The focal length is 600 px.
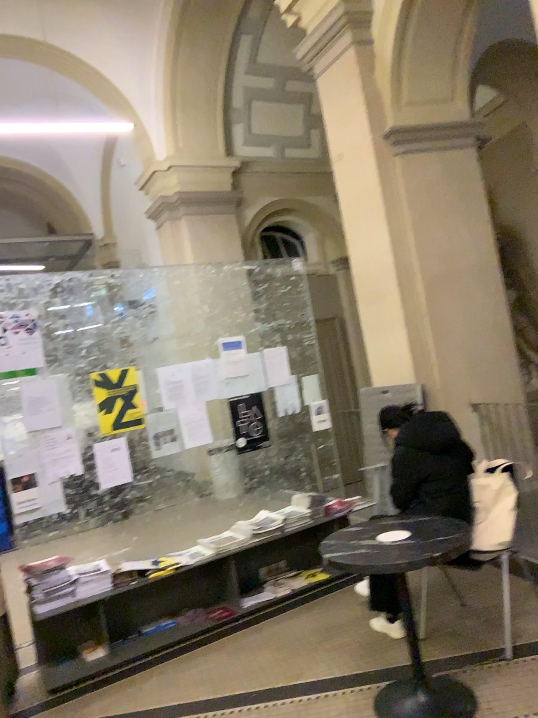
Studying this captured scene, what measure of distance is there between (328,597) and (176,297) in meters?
2.26

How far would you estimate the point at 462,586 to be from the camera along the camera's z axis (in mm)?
3555

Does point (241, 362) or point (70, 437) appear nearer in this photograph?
point (70, 437)

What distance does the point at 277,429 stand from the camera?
4547mm

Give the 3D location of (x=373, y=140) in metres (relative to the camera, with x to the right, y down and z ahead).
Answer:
(0.83, -1.67, 4.72)

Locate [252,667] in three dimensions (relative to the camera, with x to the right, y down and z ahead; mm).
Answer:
(-79, 1623, 3059)

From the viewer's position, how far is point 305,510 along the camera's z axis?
4344mm

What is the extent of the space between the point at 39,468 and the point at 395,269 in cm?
295

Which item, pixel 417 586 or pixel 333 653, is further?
pixel 417 586

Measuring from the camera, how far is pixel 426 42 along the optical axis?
15.1 feet

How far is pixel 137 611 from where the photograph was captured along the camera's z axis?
3.85 meters

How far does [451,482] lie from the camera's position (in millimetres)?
2961

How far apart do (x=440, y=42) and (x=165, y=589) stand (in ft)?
14.9

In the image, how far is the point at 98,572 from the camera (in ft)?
11.8

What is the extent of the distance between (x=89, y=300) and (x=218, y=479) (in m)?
1.53

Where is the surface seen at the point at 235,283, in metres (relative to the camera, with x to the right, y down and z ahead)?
(-0.24, -0.51, 4.50)

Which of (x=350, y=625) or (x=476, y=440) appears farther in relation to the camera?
(x=476, y=440)

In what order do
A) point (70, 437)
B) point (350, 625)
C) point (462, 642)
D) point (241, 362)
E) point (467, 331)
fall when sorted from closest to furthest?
point (462, 642) < point (350, 625) < point (70, 437) < point (241, 362) < point (467, 331)

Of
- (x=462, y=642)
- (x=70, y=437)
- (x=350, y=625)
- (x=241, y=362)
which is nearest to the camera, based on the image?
(x=462, y=642)

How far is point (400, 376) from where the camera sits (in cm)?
480

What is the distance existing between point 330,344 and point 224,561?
6.27 feet

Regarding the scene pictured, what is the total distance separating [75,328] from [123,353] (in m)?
0.35

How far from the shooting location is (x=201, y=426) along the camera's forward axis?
4.23 m
